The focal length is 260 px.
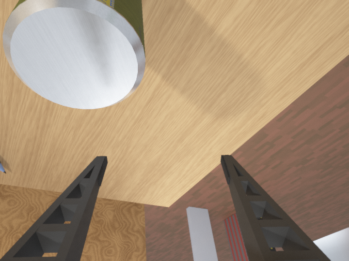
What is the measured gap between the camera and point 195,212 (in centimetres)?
274.5

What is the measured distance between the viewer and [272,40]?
0.27 meters

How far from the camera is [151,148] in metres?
0.39

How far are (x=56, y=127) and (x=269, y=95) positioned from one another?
10.88 inches

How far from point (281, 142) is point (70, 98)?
2.08 metres

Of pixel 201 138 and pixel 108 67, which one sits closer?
pixel 108 67

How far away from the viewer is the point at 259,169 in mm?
2309

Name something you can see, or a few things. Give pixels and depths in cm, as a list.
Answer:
- can (77,50): 12.0 cm

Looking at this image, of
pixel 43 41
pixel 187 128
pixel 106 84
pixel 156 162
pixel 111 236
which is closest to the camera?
pixel 43 41

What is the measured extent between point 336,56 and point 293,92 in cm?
6.1

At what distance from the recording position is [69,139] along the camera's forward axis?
35.2cm

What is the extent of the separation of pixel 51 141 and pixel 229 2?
27.8cm

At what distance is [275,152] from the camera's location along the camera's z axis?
6.943ft

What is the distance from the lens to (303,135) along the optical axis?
1.99 m

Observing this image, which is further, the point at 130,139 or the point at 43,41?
the point at 130,139

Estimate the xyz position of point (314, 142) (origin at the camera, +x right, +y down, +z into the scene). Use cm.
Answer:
(112.0, 9.5, 207.1)

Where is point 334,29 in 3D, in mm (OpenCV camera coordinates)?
(165, -105, 266)

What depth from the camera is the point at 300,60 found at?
0.958 feet
